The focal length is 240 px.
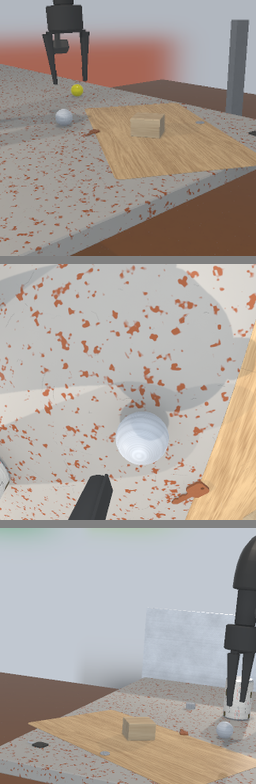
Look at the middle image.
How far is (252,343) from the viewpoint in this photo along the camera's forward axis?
0.488 ft

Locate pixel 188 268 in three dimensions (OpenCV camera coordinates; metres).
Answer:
(0.034, -0.079, 0.136)

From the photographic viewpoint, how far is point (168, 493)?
0.232 m

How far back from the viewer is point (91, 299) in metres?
0.157

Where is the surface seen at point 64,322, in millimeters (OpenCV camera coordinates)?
(-47, -50, 167)

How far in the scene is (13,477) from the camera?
10.49 inches

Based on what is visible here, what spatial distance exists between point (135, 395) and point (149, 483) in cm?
10.0

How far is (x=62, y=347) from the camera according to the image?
0.177 meters

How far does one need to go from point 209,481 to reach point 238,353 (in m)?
0.131

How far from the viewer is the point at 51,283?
156 millimetres

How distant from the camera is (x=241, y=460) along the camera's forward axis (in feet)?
0.646

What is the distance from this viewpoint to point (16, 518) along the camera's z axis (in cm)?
32.1

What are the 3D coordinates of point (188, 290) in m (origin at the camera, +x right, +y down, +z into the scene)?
(0.036, -0.065, 0.143)

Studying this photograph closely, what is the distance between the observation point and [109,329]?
164 millimetres
